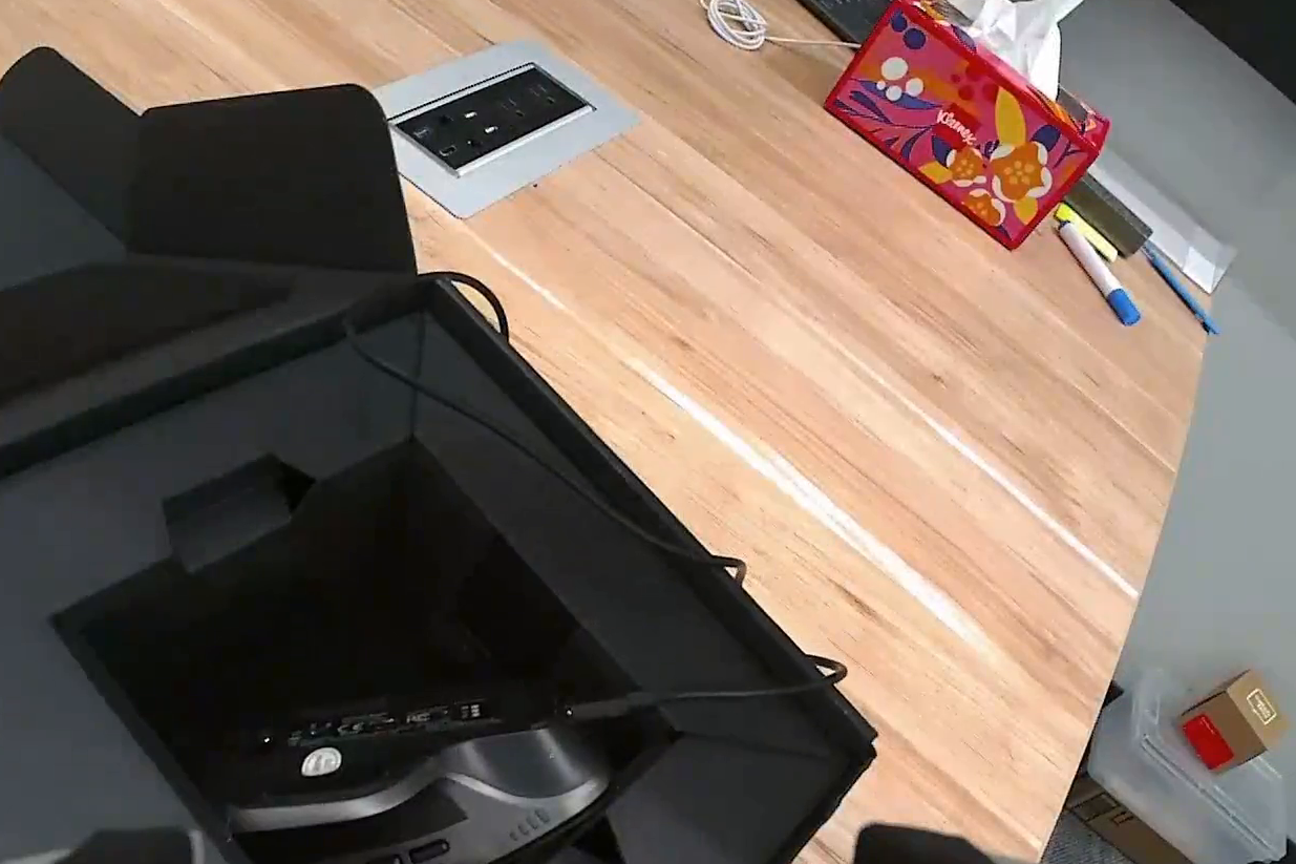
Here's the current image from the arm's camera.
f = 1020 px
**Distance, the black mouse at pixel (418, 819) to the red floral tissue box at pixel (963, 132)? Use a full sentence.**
The actual distance between the black mouse at pixel (418, 819) and the red floral tissue box at pixel (963, 132) is close to 87.5cm.

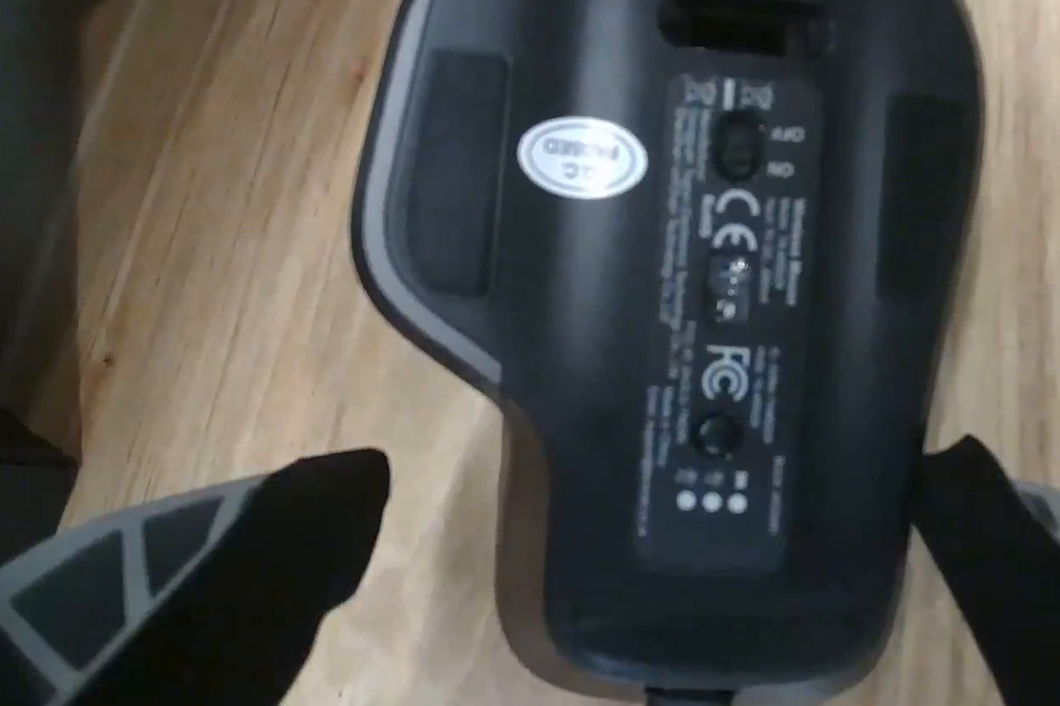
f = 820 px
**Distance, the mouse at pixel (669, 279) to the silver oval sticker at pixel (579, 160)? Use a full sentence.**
The actual distance between the mouse at pixel (669, 279) and the silver oval sticker at pixel (579, 160) is close to 1.9cm.

